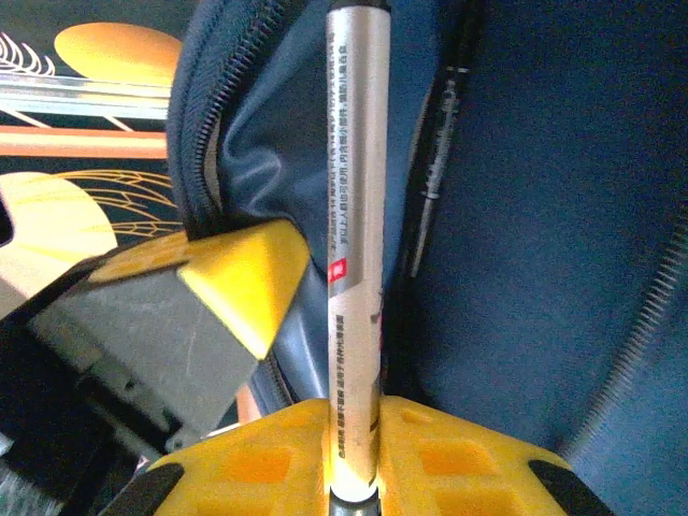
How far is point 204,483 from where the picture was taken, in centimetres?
roughly 5.9 cm
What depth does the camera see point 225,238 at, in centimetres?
roughly 13.4 cm
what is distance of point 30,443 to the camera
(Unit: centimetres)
roughly 10.5 cm
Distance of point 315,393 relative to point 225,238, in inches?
roughly 2.5 in
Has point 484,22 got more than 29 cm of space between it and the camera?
no
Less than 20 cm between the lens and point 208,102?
yes
